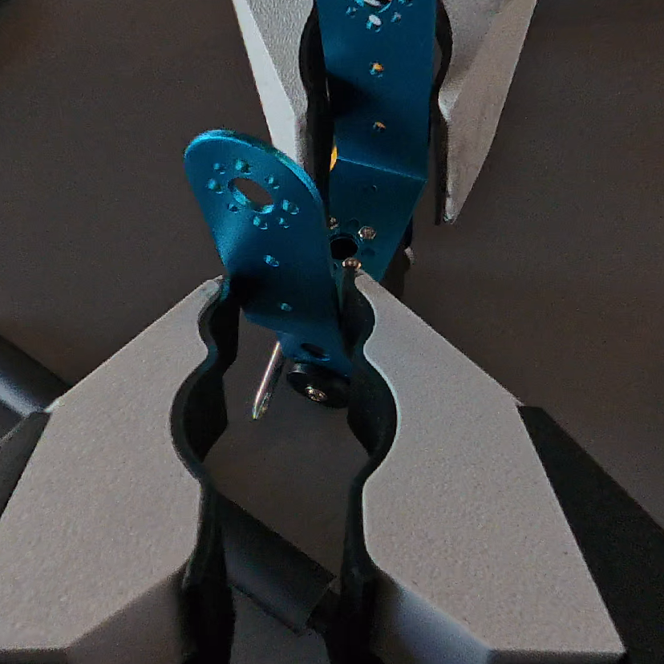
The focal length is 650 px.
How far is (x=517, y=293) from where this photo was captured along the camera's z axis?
0.677ft

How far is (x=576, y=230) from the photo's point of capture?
217 millimetres

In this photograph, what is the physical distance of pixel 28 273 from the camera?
8.59 inches

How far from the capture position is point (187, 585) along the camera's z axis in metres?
0.069

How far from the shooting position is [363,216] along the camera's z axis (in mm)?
160

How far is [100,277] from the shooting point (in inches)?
8.51

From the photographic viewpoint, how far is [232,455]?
18.4 cm

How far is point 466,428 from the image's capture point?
9.2cm

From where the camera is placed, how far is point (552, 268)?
21.0 centimetres
